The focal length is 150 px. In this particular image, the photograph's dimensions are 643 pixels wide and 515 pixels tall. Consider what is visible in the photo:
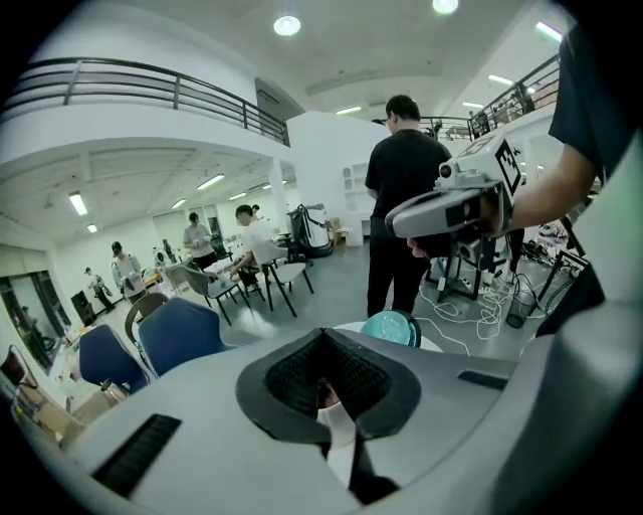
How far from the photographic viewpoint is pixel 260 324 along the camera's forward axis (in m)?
1.644

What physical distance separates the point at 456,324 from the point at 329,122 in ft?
16.655

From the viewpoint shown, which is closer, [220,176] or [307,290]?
[307,290]

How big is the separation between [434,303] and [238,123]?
4.777m

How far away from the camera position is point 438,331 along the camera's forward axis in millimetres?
1096

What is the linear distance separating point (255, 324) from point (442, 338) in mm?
1949

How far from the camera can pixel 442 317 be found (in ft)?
3.993

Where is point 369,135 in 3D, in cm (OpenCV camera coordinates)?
(122.7, -314.5, 328.5)

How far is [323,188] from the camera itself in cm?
401.3

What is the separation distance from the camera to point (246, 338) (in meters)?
1.441

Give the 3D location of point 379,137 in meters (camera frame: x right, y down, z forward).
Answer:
(1.480, -3.072, 3.240)

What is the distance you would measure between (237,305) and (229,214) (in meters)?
6.878

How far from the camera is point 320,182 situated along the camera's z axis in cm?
398.7

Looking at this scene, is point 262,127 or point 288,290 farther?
point 262,127

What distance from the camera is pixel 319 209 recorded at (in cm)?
332.8

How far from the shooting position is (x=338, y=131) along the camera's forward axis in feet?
11.326

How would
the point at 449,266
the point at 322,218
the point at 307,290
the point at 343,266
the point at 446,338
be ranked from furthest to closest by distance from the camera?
the point at 322,218
the point at 343,266
the point at 307,290
the point at 449,266
the point at 446,338
